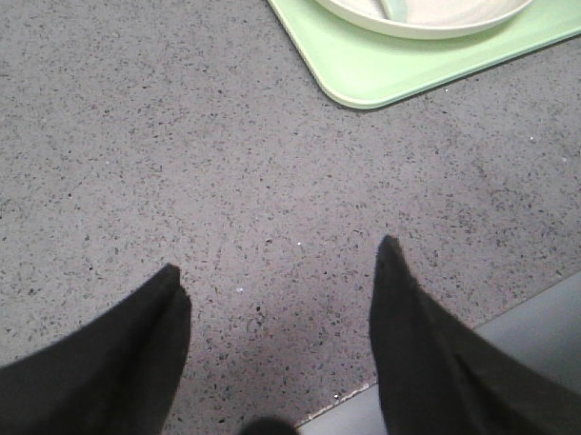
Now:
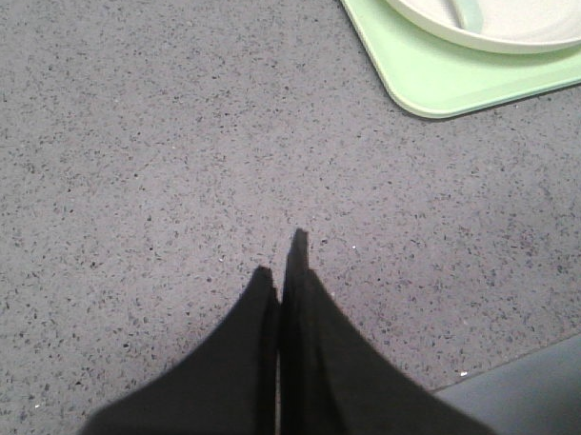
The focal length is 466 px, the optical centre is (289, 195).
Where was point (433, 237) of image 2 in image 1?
[375, 225]
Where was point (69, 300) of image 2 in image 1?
[8, 330]
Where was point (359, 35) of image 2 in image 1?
[288, 33]
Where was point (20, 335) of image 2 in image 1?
out of view
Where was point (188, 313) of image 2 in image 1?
hidden
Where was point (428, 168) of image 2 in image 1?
[365, 158]
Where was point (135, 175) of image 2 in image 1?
[69, 195]
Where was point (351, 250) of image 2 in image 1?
[297, 247]
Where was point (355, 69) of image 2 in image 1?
[287, 67]
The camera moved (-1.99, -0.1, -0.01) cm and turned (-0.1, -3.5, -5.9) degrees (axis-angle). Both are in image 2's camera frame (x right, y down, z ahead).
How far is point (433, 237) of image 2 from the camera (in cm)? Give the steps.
Match in image 1: (375, 225)
Lens distortion: small
With the camera's turn undone = (375, 225) rotated by (0.1, 3.5, 5.9) degrees = (401, 235)
Parallax in x = 401 − 433 = -32 px
Pixels from centre = 401 − 289 = 112 px
Depth = (focal length × move right − pixels from centre × move ahead) ÷ parallax = (466 × (-1.99) − 112 × (-0.01)) ÷ (-32) = (-927.34 − (-1.12)) ÷ (-32) = -926.22 ÷ (-32) = 28.9 cm
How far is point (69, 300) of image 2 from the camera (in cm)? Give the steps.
Match in image 1: (8, 330)
Lens distortion: small
With the camera's turn undone = (8, 330) rotated by (0.1, 3.5, 5.9) degrees = (34, 297)
Parallax in x = 34 − 69 = -35 px
Pixels from centre = 34 − 289 = -255 px
Depth = (focal length × move right − pixels from centre × move ahead) ÷ parallax = (466 × (-1.99) − (-255) × (-0.01)) ÷ (-35) = (-927.34 − 2.55) ÷ (-35) = -929.89 ÷ (-35) = 26.6 cm
